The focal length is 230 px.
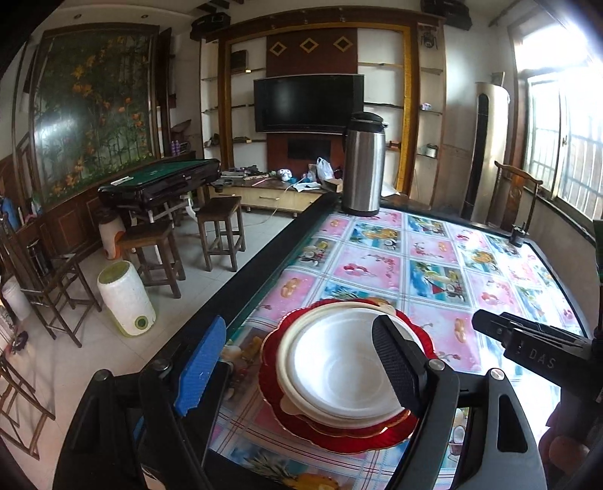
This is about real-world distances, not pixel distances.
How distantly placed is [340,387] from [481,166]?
2202mm

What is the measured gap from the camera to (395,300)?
362 millimetres

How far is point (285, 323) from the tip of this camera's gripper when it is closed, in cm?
14.5

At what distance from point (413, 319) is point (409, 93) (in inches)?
92.04

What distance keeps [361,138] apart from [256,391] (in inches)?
24.48

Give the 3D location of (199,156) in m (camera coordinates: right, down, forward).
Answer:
(-1.423, -1.412, 2.885)

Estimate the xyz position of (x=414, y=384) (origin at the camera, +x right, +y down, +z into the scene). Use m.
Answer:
(0.041, 0.046, 0.066)

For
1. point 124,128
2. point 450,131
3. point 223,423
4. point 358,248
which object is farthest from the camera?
point 124,128

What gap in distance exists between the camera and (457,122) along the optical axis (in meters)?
1.638

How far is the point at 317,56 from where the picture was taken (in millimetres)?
1798

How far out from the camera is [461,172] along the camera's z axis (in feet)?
6.146

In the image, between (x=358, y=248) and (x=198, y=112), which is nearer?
(x=358, y=248)

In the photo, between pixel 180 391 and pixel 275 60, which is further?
pixel 275 60

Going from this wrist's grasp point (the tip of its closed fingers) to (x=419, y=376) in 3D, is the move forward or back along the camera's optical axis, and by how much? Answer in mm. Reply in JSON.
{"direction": "back", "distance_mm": 63}

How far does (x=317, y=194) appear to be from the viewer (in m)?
2.198

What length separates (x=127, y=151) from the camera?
2.097 m

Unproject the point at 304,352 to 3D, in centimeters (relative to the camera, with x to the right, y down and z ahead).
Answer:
(0.5, 9.7, 22.0)

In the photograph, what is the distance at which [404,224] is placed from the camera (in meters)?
0.624

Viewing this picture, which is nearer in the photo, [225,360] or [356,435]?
[356,435]

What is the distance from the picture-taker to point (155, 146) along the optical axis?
2486mm

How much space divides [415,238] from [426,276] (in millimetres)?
169

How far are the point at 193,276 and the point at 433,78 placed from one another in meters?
2.794

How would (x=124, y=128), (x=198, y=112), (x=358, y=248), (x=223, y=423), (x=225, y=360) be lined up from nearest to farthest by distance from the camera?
(x=223, y=423), (x=225, y=360), (x=358, y=248), (x=124, y=128), (x=198, y=112)

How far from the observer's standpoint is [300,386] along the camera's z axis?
0.580 feet

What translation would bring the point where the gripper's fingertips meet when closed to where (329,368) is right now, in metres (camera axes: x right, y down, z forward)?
(0.033, 0.088, 0.102)

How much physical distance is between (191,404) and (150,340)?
1.364m

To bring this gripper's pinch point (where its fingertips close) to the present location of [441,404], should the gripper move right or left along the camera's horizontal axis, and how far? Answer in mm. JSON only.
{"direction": "right", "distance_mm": 44}
